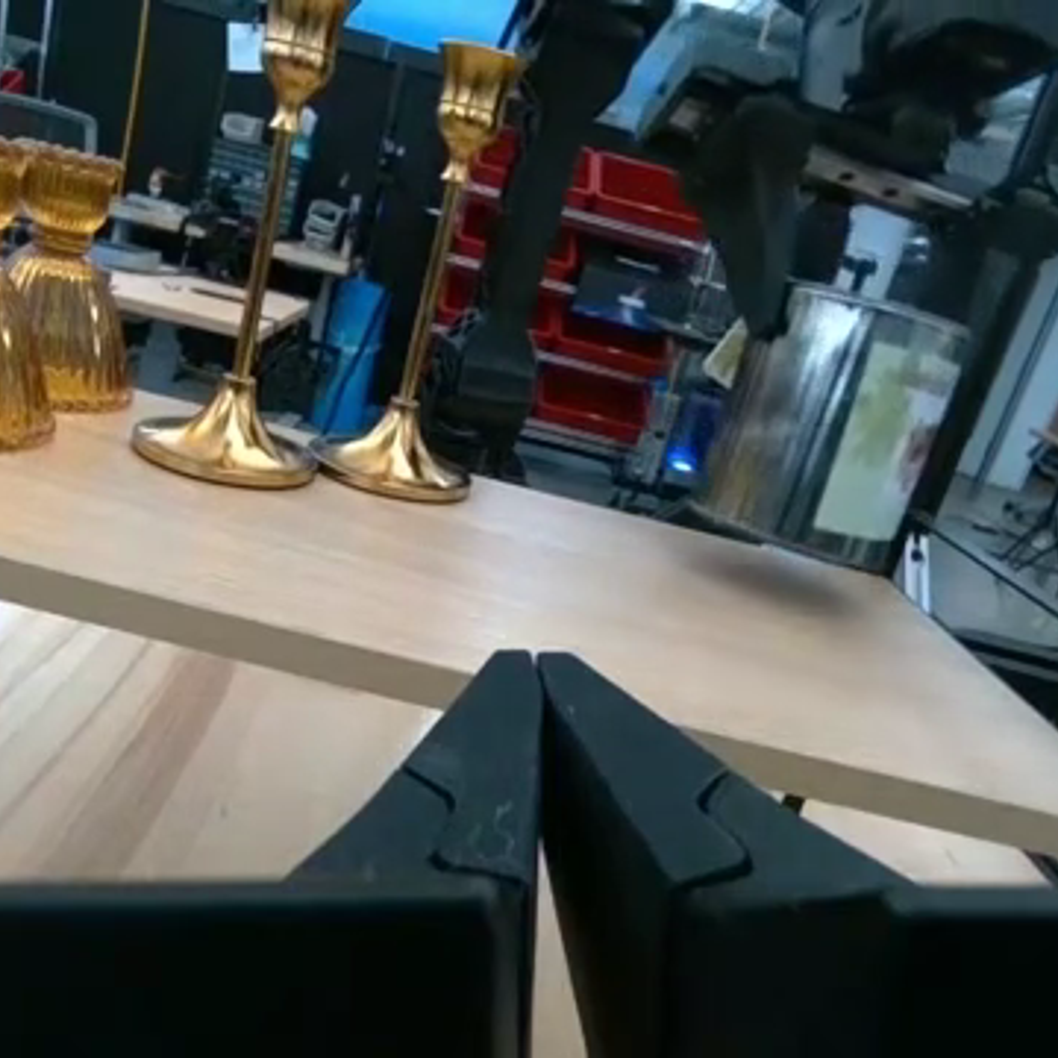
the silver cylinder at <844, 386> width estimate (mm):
74
